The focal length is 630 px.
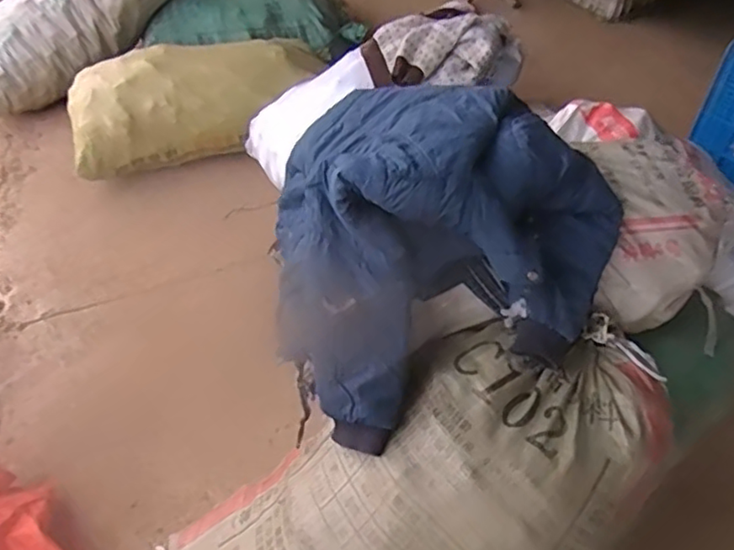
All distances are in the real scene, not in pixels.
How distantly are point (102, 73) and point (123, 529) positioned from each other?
1.307 m

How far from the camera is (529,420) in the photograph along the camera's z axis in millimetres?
932

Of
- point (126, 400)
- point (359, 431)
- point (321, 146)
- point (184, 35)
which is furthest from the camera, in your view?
point (184, 35)

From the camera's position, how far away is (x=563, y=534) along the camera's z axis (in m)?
0.864

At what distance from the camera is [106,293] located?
170.4 cm

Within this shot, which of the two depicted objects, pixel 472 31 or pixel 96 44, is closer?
pixel 472 31

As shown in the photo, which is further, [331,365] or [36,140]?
[36,140]

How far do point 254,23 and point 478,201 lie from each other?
70.53 inches

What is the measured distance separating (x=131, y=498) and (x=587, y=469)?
0.949 m

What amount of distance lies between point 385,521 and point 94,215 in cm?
139.7

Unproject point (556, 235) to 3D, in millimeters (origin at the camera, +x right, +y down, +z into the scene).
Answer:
(293, -60, 964)

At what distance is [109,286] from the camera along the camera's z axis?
5.665ft

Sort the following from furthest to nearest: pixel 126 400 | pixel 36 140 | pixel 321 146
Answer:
pixel 36 140
pixel 126 400
pixel 321 146

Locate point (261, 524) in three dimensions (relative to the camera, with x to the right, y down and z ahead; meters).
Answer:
(-0.172, 0.407, 1.036)

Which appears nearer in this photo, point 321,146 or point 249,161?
point 321,146

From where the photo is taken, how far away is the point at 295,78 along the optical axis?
2.000m

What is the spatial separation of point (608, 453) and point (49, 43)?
2162 mm

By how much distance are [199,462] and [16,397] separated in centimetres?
48.8

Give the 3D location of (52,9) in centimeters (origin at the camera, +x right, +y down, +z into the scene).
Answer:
(-101.8, -86.1, 208.2)

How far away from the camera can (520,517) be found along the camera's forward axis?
86.4cm

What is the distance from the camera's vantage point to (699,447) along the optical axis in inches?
73.64

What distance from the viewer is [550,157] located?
0.962 meters

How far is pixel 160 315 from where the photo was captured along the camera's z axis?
66.21 inches
